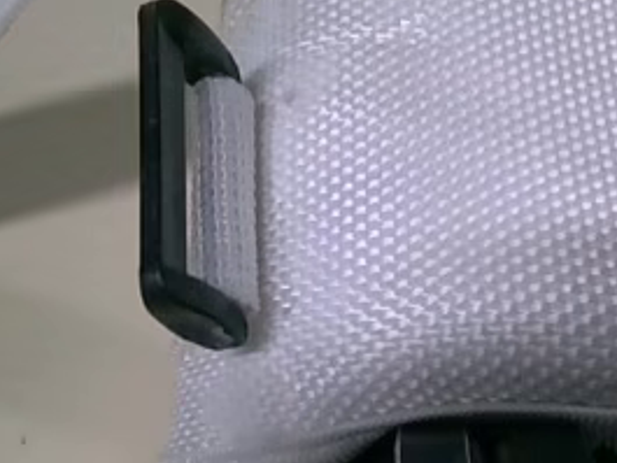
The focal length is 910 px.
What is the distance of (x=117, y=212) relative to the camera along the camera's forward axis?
0.489ft

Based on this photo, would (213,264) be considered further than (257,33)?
No

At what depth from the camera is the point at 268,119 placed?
99 mm

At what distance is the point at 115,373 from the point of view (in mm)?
131

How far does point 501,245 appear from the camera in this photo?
8.3 centimetres

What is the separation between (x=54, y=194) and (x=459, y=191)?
0.084 meters

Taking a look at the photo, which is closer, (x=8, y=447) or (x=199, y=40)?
(x=199, y=40)

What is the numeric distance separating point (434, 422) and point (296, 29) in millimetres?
49

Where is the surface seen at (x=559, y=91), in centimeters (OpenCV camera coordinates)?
(2.6, -1.4, 9.4)

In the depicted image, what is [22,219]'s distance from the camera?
5.85 inches

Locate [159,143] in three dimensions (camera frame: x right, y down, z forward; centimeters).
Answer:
(-1.3, -0.8, 8.5)

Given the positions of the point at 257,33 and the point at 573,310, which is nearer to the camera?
the point at 573,310

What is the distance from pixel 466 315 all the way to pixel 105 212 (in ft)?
0.274

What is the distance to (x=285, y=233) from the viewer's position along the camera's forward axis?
9.0cm

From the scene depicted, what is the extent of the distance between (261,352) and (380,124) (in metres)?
0.026

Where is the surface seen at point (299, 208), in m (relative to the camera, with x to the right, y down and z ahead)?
(-0.001, -0.002, 0.091)

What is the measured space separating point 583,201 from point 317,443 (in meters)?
0.034

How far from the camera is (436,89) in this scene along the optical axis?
0.314 ft

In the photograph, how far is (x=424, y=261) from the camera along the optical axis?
0.275ft

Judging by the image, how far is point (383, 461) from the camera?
79 millimetres
